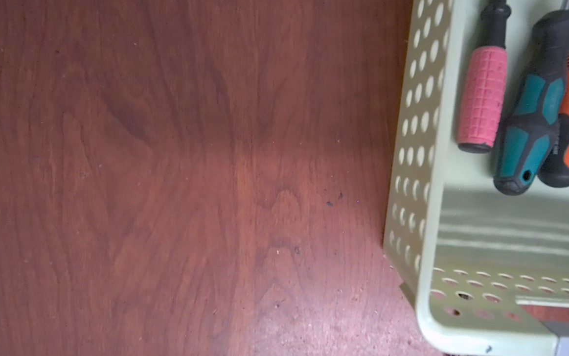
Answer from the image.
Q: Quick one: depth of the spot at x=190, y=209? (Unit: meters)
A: The depth is 0.208 m.
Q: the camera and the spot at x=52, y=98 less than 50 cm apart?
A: yes
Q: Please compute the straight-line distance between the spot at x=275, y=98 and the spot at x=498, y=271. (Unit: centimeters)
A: ~17.1 cm
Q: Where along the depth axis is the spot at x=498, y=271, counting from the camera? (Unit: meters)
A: Roughly 0.188 m.
